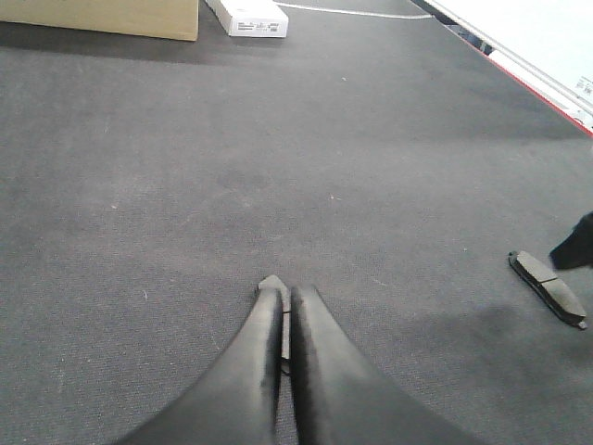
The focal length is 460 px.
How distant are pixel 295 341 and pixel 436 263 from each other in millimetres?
479

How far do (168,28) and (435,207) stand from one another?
65.7 centimetres

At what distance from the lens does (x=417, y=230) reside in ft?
1.949

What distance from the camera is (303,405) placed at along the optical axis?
92 mm

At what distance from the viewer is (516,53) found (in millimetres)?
1157

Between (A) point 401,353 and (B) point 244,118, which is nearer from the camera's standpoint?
(A) point 401,353

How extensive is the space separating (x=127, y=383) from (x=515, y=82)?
108.0 cm

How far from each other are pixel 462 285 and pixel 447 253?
5.0cm

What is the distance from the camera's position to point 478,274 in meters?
0.546

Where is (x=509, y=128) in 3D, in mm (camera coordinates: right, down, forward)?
(431, -143, 888)

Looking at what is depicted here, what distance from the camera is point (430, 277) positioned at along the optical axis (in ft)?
1.731

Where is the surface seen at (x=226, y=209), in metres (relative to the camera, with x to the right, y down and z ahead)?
(-0.073, 0.008, 0.563)

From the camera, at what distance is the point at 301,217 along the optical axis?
0.574 meters

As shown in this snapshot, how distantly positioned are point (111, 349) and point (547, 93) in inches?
42.76

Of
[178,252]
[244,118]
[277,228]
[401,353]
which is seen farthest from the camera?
[244,118]

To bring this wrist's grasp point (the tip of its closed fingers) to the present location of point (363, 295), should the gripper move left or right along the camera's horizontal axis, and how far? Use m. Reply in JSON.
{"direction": "right", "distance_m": 0.083}

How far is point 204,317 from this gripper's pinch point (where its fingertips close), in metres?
0.331

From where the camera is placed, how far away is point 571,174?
0.783 m

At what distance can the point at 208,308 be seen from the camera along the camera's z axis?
1.447ft

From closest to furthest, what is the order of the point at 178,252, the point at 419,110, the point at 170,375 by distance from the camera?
1. the point at 170,375
2. the point at 178,252
3. the point at 419,110

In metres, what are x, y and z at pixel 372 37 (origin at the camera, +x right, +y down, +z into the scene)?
(0.229, -0.432, 1.203)

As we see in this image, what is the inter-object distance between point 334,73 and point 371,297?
60.9cm

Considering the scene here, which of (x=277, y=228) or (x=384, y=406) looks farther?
(x=277, y=228)

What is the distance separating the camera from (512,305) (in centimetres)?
51.5

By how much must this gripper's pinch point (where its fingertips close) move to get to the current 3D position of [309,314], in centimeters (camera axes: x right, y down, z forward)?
(0.5, -0.6, -2.1)

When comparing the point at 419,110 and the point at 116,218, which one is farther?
the point at 419,110

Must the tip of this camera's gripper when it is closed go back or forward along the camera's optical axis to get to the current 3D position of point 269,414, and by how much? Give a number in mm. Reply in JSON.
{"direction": "back", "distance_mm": 54}
